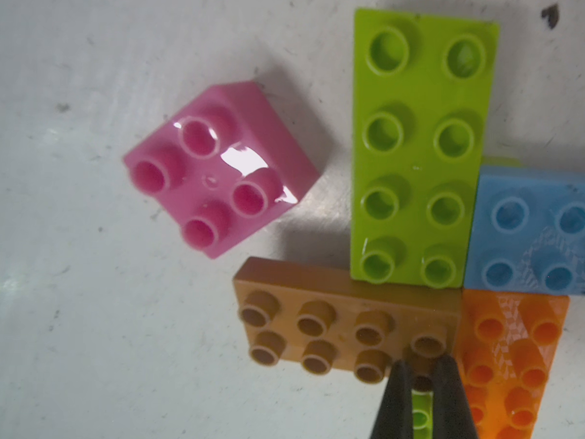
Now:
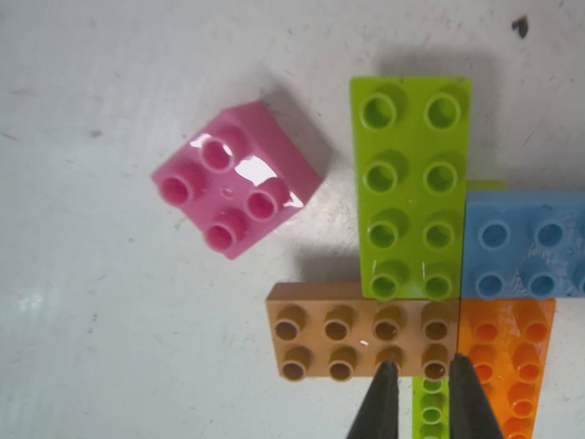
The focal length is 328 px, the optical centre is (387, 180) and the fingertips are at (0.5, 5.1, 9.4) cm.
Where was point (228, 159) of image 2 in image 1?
[212, 143]
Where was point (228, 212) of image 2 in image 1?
[211, 205]
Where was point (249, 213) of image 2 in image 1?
[235, 207]
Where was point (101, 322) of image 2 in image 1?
[64, 320]
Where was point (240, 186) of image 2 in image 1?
[225, 176]
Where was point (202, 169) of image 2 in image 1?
[182, 153]
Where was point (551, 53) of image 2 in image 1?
[581, 47]
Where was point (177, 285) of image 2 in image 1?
[151, 282]
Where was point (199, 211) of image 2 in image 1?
[177, 201]
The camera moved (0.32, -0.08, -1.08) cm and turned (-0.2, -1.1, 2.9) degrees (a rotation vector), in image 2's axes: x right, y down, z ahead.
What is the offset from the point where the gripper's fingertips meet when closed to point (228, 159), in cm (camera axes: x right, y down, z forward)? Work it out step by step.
Match in image 1: (212, 143)
Lens distortion: small, but non-square pixels can throw off triangulation
Estimated depth ≈ 8.8 cm
Right of the camera = (x − centre x) × depth ÷ focal length = (228 − 387) × 8.8 ÷ 328 = -4.3 cm
Down from the camera = (y − centre y) × depth ÷ focal length = (159 − 180) × 8.8 ÷ 328 = -0.6 cm
Offset = (right, down, depth) − fingertips = (-4.3, -0.6, 8.8) − (0.5, 5.1, 9.4) = (-4.8, -5.7, -0.6) cm
Would closing now pinch that exact spot? no
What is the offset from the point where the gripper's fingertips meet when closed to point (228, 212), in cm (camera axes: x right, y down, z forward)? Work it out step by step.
Match in image 1: (211, 205)
Lens distortion: small
Without the rotation = (211, 205) rotated by (0.2, 1.1, -2.9) degrees = (221, 212)
Parallax in x = 221 − 228 = -7 px, too small to triangulate
Estimated depth ≈ 9.3 cm
Right of the camera = (x − centre x) × depth ÷ focal length = (228 − 387) × 9.3 ÷ 328 = -4.5 cm
Down from the camera = (y − centre y) × depth ÷ focal length = (212 − 180) × 9.3 ÷ 328 = 0.9 cm
Offset = (right, down, depth) − fingertips = (-4.5, 0.9, 9.3) − (0.5, 5.1, 9.4) = (-5.0, -4.2, -0.1) cm
Would closing now pinch that exact spot? no
